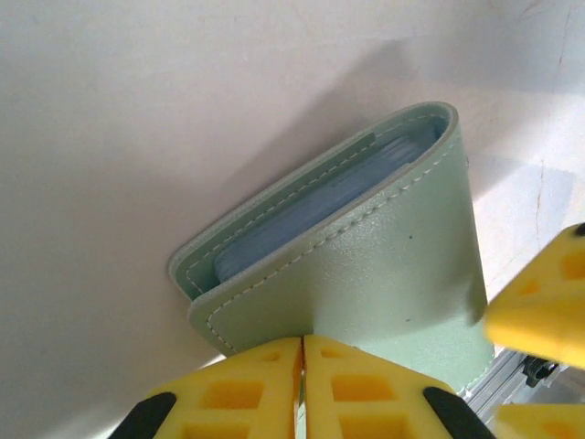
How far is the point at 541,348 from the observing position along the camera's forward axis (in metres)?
0.11

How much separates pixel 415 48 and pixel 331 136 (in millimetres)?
36

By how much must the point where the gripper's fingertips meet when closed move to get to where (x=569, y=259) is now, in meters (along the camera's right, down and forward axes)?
(0.080, -0.023, 0.011)

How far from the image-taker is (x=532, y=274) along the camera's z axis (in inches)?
4.19

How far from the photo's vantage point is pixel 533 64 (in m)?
0.14

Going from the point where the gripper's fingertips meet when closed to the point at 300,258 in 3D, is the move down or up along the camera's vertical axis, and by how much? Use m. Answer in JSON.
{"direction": "up", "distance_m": 0.026}

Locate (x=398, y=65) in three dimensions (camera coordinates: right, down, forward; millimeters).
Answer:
(28, -41, 96)

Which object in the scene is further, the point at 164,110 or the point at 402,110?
the point at 402,110

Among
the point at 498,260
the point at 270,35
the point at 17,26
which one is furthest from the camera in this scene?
the point at 498,260

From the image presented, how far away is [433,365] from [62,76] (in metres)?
0.12

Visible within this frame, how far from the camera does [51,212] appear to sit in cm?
6.1

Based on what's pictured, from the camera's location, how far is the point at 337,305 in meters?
0.09

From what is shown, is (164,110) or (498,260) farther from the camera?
(498,260)

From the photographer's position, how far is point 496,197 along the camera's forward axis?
161mm

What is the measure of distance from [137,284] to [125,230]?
0.01m

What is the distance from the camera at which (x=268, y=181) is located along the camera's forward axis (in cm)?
8.5

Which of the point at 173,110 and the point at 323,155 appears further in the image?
the point at 323,155

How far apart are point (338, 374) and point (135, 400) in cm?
5.0

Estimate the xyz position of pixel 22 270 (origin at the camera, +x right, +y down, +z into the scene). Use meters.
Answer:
(-0.047, 0.009, 0.061)

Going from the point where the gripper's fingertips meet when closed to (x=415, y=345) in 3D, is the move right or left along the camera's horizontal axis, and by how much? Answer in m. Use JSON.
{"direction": "right", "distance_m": 0.036}

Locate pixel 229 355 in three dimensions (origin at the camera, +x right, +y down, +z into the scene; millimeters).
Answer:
(-15, 32, 83)

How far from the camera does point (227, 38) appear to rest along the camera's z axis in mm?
68

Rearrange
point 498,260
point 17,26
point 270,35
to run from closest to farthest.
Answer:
point 17,26, point 270,35, point 498,260

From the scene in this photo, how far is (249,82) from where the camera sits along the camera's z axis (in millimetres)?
73

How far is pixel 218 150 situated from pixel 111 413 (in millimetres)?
65

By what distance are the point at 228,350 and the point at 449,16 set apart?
0.353 ft

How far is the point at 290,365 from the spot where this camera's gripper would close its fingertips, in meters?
0.02
